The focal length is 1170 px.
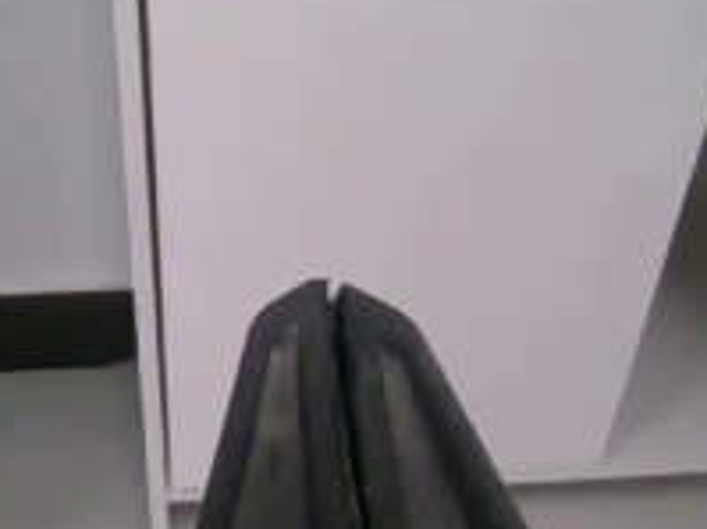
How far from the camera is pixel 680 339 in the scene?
80.1cm

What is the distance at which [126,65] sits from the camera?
1.565 feet

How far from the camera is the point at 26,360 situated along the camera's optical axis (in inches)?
36.78

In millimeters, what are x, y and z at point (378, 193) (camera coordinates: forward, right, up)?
(547, 9, 31)

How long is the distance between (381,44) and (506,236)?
0.412 feet

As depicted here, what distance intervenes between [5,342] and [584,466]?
47.7cm

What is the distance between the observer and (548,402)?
0.661m

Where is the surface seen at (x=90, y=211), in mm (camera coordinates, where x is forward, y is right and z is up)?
(875, -200, 39)

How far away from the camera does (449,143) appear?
1.764 feet

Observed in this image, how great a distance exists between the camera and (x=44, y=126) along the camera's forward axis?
0.826 m

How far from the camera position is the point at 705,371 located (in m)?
0.780

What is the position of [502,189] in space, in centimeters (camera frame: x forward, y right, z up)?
(56.0, 6.6, 3.3)

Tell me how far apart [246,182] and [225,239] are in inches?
1.26

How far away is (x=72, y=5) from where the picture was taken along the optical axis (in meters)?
0.775

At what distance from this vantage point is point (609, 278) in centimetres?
60.9

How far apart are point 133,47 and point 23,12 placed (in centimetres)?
33.5

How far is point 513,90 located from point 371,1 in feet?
0.260
